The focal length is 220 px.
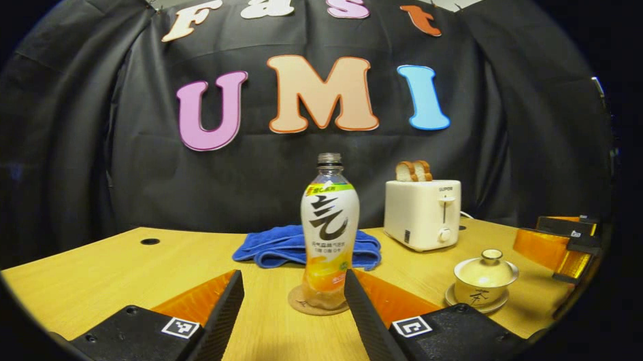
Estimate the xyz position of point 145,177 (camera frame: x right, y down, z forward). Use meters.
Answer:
(-0.592, -0.009, 0.561)

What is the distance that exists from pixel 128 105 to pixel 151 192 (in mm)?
377

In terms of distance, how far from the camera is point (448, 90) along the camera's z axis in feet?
2.260

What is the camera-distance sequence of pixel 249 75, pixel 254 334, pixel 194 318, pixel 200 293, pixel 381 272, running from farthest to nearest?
1. pixel 249 75
2. pixel 381 272
3. pixel 254 334
4. pixel 200 293
5. pixel 194 318

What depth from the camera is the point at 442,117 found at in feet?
2.236

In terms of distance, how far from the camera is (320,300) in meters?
0.222

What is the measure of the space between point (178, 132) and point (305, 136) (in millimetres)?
447

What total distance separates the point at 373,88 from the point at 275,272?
2.186ft

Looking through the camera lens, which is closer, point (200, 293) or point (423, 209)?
point (200, 293)

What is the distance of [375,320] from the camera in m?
0.079

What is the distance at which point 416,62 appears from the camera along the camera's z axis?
2.198 feet

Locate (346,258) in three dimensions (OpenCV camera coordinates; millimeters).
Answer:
(28, 91, 214)

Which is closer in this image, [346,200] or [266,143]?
[346,200]

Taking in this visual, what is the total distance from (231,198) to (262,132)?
0.260 m

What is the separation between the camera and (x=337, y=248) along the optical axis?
0.205m

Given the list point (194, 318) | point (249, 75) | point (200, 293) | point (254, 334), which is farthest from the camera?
point (249, 75)

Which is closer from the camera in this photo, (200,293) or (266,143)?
(200,293)

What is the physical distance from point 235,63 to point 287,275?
2.445 feet

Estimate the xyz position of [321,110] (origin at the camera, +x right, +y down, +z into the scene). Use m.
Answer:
(0.004, -0.244, 0.637)

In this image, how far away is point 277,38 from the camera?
0.620 metres

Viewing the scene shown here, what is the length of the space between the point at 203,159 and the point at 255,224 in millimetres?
300

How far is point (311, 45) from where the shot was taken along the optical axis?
0.632m

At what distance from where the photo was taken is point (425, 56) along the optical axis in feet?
2.213
